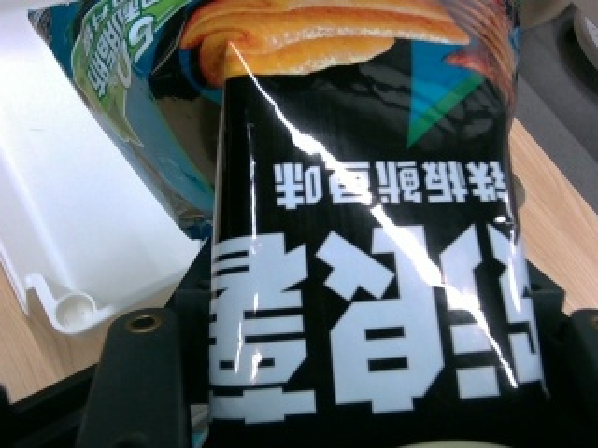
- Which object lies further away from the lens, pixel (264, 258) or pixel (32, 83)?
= pixel (32, 83)
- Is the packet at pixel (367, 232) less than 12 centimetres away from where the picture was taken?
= yes
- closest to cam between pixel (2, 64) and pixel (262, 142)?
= pixel (262, 142)
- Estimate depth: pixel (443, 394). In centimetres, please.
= 6.0
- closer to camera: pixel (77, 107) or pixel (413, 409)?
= pixel (413, 409)
